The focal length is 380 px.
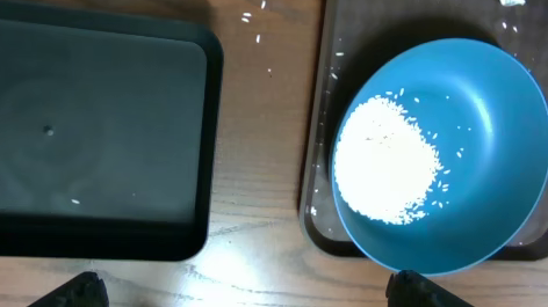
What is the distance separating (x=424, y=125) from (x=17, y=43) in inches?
13.76

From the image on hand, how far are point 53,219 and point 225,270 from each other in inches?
6.15

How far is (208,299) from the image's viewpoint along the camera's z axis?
349mm

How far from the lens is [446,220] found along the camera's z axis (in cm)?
37.9

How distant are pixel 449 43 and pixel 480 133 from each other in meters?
0.112

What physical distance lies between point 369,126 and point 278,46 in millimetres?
109

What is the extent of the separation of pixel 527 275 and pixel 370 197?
0.219 m

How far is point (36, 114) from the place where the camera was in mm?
284

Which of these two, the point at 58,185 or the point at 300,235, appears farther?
the point at 300,235

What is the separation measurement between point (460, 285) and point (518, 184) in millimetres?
126

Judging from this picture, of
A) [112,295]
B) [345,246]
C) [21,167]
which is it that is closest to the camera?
[21,167]

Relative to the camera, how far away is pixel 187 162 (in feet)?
1.047

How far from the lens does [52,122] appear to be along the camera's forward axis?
0.288 meters

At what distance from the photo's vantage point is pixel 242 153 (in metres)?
0.331

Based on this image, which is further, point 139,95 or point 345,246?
point 345,246

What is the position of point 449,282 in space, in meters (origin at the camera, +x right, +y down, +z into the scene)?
(0.184, 0.136, 0.407)

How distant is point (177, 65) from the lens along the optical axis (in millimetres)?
303

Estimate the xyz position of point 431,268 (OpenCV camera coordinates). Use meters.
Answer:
(0.138, 0.102, 0.341)

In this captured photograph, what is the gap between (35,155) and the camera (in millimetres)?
289

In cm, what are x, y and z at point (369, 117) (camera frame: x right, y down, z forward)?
(8.5, -3.2, 34.5)

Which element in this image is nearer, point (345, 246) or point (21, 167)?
point (21, 167)

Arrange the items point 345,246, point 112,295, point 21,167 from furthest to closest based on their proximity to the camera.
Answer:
point 345,246, point 112,295, point 21,167

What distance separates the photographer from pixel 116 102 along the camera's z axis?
297 mm
